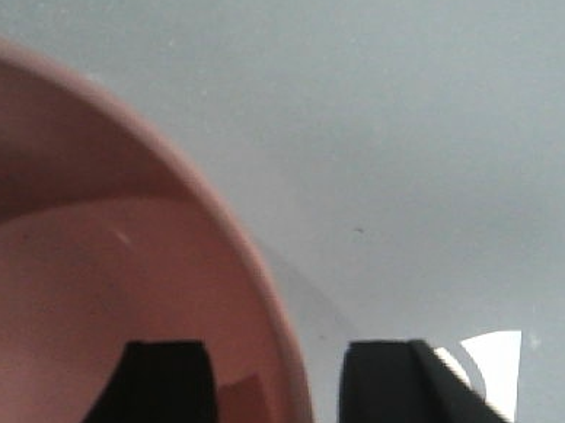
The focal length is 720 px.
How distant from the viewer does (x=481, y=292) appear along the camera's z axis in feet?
0.547

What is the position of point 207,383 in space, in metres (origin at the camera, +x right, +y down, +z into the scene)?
(-0.010, 0.024, 0.100)

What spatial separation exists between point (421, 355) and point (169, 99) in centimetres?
8.8

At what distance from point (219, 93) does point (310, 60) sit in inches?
0.87

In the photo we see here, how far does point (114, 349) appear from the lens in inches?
6.29

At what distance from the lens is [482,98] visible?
16.2 centimetres

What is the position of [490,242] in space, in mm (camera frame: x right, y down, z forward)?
(47, 7, 165)

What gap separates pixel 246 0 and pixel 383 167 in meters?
0.049

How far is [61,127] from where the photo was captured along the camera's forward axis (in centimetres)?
15.0

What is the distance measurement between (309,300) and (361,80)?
5.2 centimetres

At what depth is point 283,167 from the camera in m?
0.165

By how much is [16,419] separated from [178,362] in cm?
7.6

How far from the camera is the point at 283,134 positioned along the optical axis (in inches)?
6.46

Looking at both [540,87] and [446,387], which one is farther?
[540,87]

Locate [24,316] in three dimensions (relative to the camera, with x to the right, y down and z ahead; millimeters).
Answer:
(-58, 23, 160)

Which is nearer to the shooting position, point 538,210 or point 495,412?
point 495,412

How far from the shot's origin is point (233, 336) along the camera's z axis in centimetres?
15.2

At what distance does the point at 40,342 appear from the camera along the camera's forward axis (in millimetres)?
160

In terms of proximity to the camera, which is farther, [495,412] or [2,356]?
[2,356]

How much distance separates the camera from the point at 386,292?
0.549 ft

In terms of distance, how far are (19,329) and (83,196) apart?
34 mm
